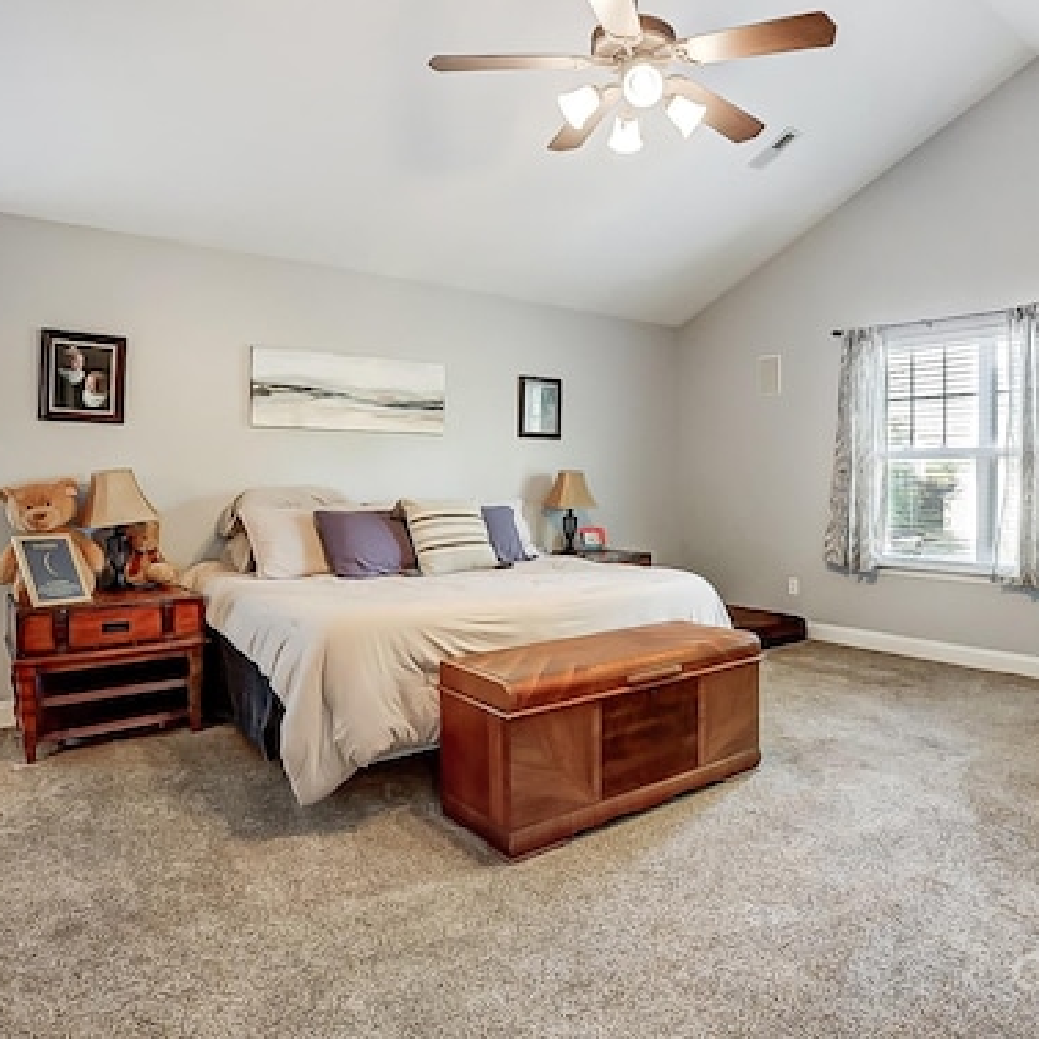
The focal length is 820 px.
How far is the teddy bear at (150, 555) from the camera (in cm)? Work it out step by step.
Edge pixels: (150, 520), (150, 585)
True size ≈ 30.8 cm
Size in the image = 585 − 520 = 65 px
Depth = focal length × true size / size in the image = 820 × 30.8 / 65 = 388.6 cm
